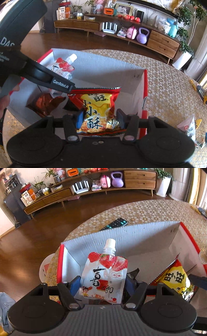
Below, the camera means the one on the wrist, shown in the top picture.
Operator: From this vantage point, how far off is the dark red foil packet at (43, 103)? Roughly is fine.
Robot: 8 inches
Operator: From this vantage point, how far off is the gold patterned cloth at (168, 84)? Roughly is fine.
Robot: 14 inches
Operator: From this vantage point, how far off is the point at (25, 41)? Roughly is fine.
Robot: 69 inches
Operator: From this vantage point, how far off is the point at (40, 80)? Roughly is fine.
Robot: 4 inches
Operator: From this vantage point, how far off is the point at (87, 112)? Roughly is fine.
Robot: 5 inches
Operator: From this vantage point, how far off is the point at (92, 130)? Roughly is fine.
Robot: 5 inches
